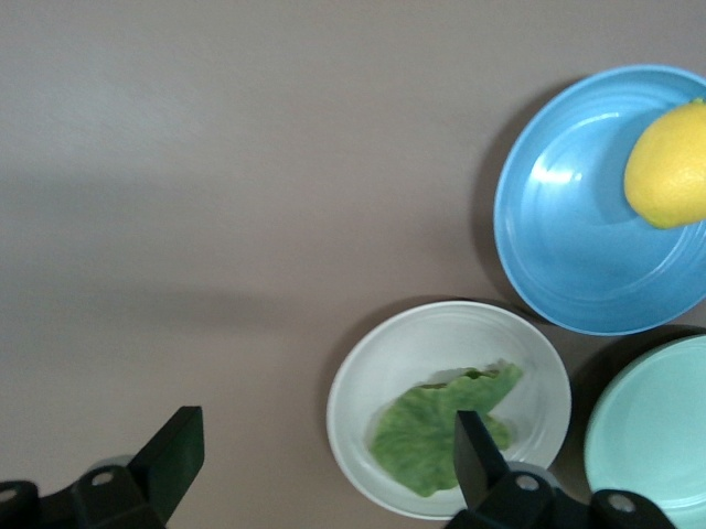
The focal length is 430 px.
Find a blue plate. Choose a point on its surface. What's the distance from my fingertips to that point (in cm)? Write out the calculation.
Where the fingertips would meet: at (329, 430), depth ≈ 16.4 cm
Blue plate: at (587, 263), depth ≈ 33.8 cm
Ahead = object depth - fingertip depth = 33.8 - 16.4 = 17.4 cm
Right of the fingertips ≈ 19.4 cm
Down from the fingertips ≈ -6.6 cm
Straight-line distance = sqrt(ahead^2 + right^2 + down^2) = sqrt(17.4^2 + 19.4^2 + (-6.6)^2) = 26.9 cm
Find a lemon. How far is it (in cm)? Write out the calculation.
Pixel: (665, 170)
Edge pixels: (665, 115), (665, 228)
Apparent span = 228 - 115 = 113 px
Actual span ≈ 7.6 cm
Depth = focal length * actual span / apparent span = 430 * 7.6 / 113 = 28.9 cm
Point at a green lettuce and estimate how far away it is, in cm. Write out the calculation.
Pixel: (413, 440)
Edge pixels: (387, 471), (521, 370)
Apparent span = sqrt((521 - 387)^2 + (471 - 370)^2) = 168 px
Actual span ≈ 14.4 cm
Depth = focal length * actual span / apparent span = 430 * 14.4 / 168 = 36.9 cm
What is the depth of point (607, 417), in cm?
35.4
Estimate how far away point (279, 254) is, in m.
0.337
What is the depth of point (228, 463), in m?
0.376
